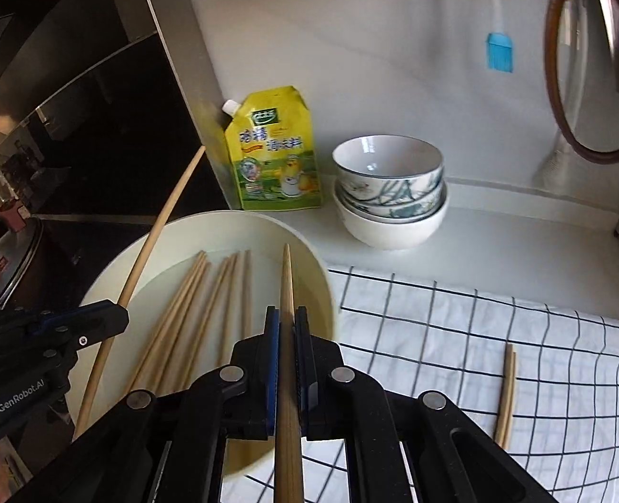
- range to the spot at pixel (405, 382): 24.6 cm
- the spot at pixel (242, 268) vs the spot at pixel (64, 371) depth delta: 25.2 cm
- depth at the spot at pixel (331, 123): 36.0 cm
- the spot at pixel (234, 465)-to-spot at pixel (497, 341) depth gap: 5.9 cm
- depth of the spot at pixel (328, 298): 23.6 cm
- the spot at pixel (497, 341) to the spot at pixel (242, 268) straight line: 29.7 cm
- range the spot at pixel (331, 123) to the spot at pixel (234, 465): 39.5 cm
